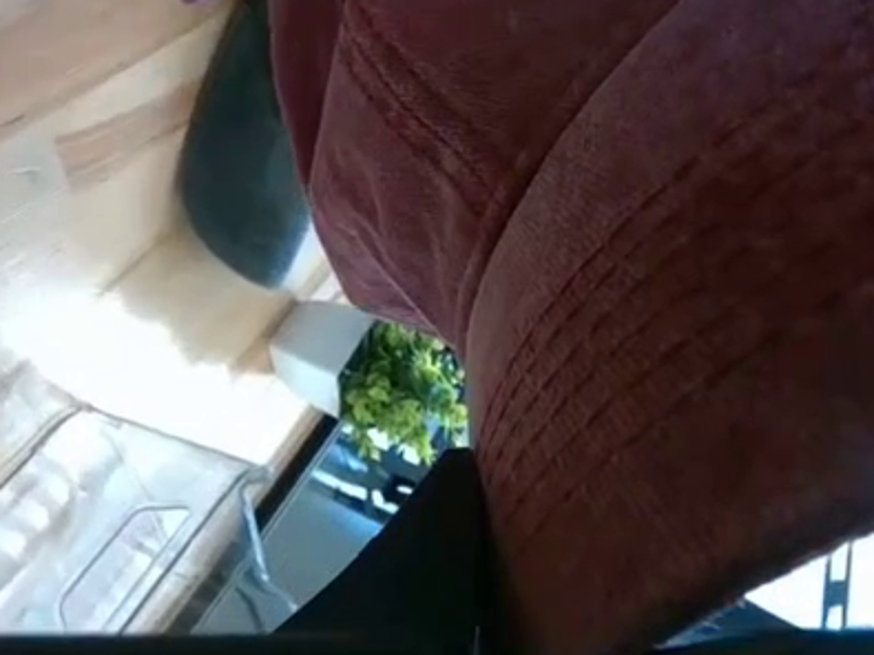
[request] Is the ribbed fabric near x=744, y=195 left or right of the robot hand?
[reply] right
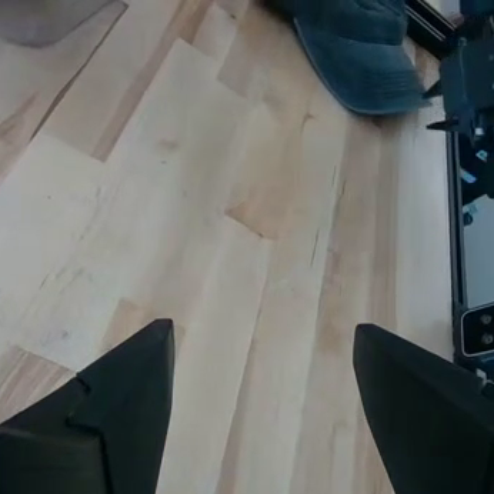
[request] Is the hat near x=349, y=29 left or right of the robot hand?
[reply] right
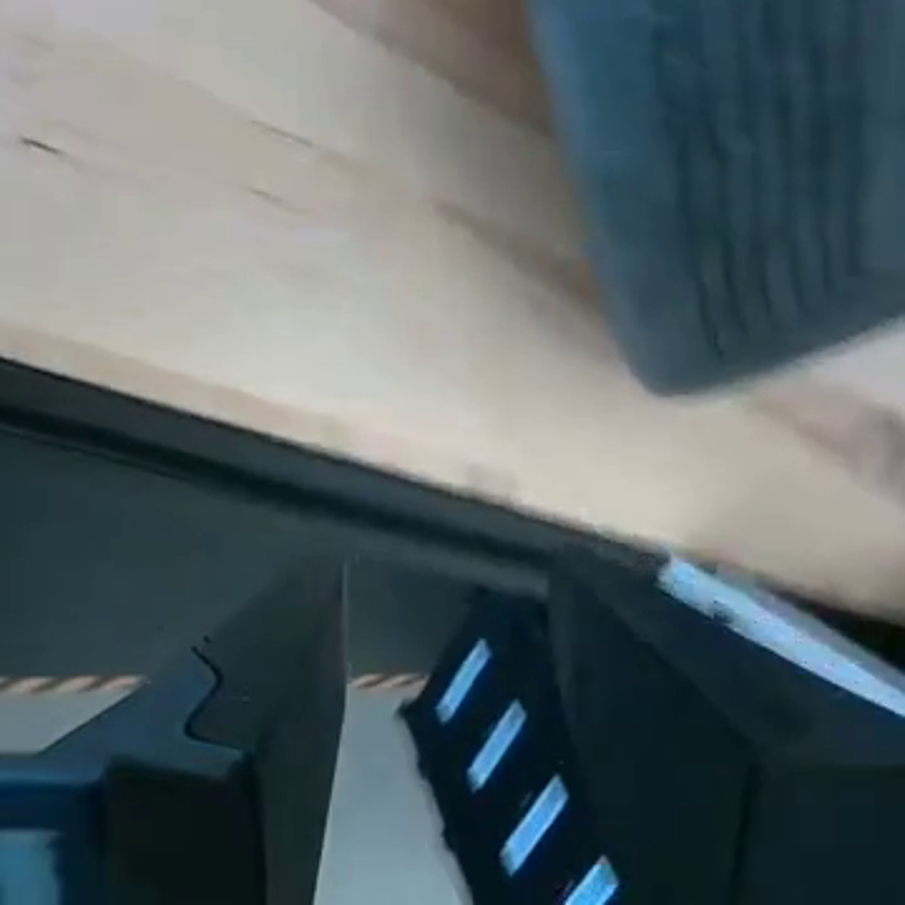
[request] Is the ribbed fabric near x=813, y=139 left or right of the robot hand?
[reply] right
